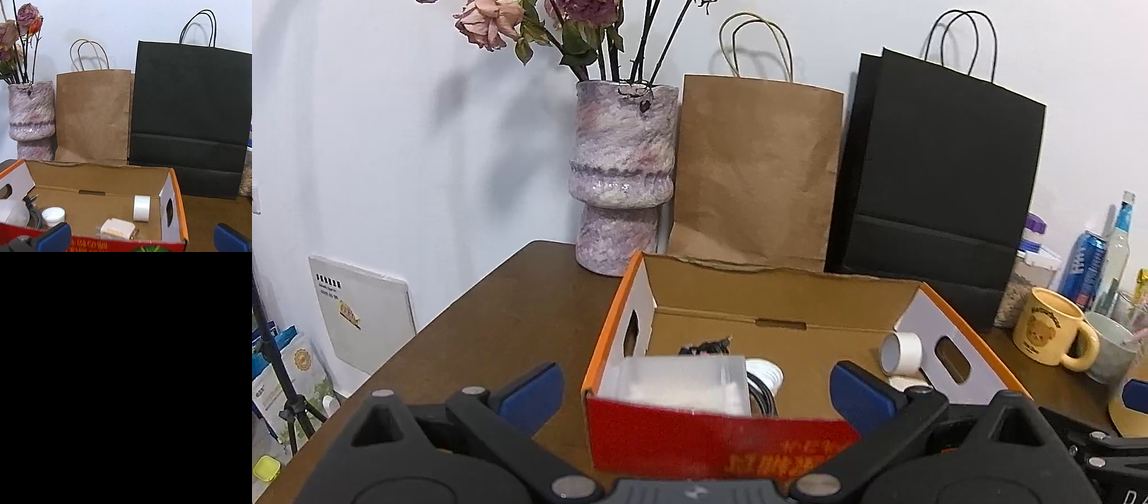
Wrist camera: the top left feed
Give me the range from the camera to the brown wooden table @ (216, 214). (in m) A rough figure will do.
About 0.38 m from the camera.
What's the distance from my viewpoint to the spot at (90, 238), in m? A rough figure will do.
Close to 0.21 m.
camera distance: the spot at (199, 125) less than the spot at (98, 93)?
yes
am i right that the spot at (146, 11) is further from camera than the spot at (119, 201)
yes
What is the true 3D distance from the brown wooden table @ (216, 214) to the spot at (119, 201), in m? A rough figure will do.
About 0.20 m.
Estimate how far the spot at (97, 107) lies from the spot at (146, 11) in the physical scene. (in m) A rough figure will do.
Roughly 0.29 m.
Estimate the true distance between the spot at (199, 125) and the spot at (90, 238). (in m) A rough figure will do.
It's about 0.32 m.
How far apart are the spot at (95, 161) and the spot at (98, 93) in real space, point to point, in m? A rough figure will do.
Just about 0.17 m.
